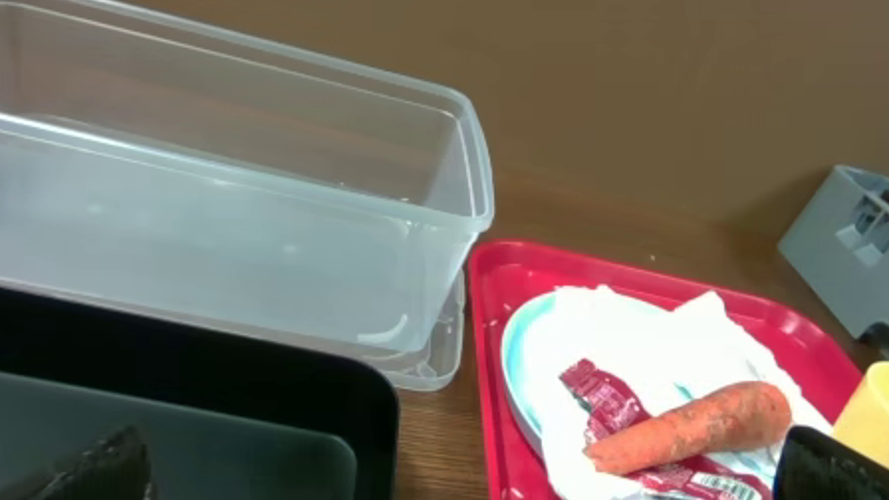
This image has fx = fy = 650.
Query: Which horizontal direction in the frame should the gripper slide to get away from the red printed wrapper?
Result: Left.
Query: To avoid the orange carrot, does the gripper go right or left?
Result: Left.
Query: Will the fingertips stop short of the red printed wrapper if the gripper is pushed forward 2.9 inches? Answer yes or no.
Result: Yes.
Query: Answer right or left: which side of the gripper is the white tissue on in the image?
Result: Right.
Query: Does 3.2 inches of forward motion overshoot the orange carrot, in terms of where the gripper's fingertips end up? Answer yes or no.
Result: No.
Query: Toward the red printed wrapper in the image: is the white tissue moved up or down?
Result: Down.
